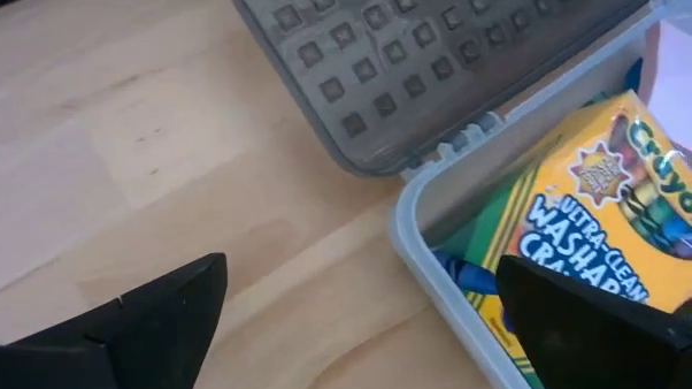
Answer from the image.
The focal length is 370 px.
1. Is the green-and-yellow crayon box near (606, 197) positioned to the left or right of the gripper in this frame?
right
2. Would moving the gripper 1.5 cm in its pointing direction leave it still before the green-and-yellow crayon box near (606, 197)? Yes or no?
Yes.
